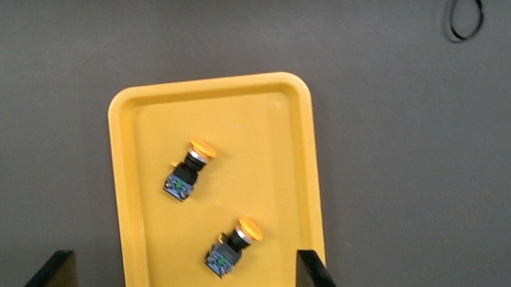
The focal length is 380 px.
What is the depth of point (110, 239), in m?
0.536
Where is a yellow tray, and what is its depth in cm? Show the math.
Pixel: (255, 117)
Edges: (118, 215), (318, 197)
Span in the image = √((318 - 118)² + (215 - 197)²) = 201 px
True span ≈ 26.4 cm
Depth = focal length × true span / span in the image = 380 × 26.4 / 201 = 49.9 cm
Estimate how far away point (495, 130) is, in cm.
48.7
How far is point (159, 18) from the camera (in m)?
0.522
